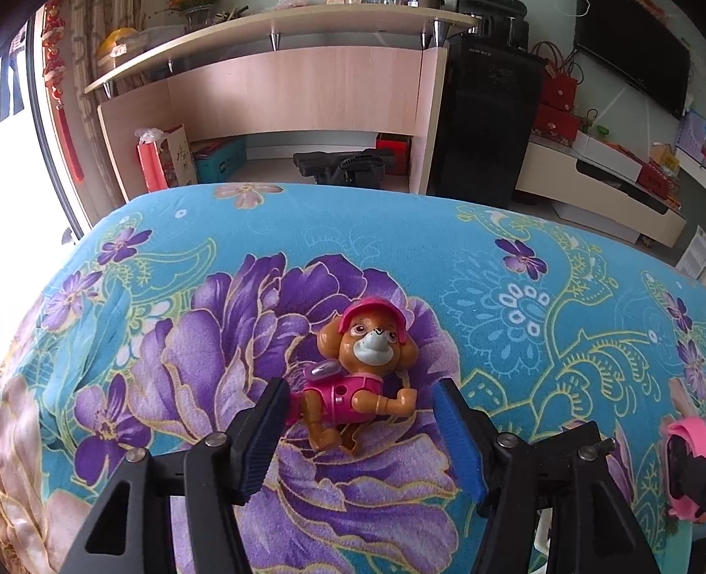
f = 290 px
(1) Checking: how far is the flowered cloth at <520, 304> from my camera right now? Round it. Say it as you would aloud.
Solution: Eighteen centimetres.
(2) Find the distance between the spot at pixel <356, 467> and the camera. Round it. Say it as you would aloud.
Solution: Eleven centimetres.
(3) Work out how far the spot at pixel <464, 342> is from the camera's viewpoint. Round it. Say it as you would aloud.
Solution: Sixteen centimetres.
